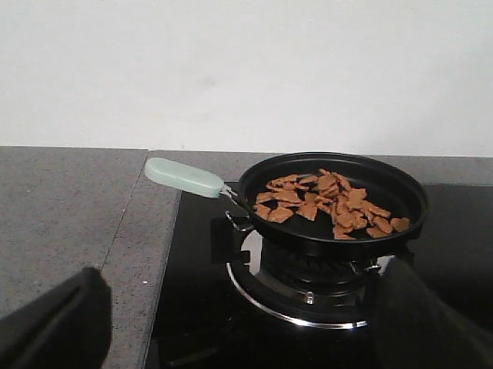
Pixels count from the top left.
With columns numbered from the right edge, is the column shift that would bring the black frying pan located at <391, 188> to the centre positive or negative?
Positive

Which vertical rule-of-thirds line is the pale handle nearer to: left or right?
Left

